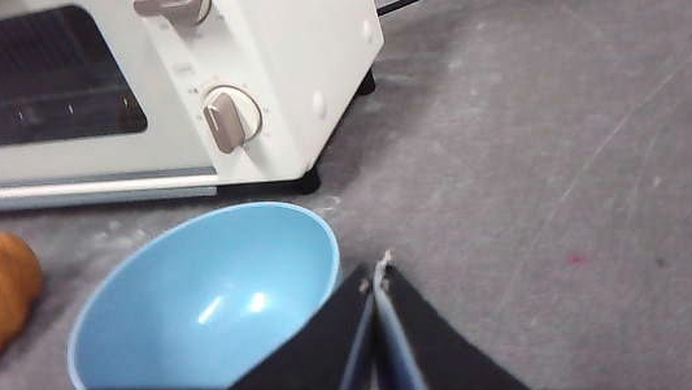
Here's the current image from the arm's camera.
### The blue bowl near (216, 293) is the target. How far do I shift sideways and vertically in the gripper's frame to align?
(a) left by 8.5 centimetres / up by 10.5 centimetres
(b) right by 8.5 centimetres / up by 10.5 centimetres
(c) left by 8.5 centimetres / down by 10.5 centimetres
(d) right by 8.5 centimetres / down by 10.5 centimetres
c

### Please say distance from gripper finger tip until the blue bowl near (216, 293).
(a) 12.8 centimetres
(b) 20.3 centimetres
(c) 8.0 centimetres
b

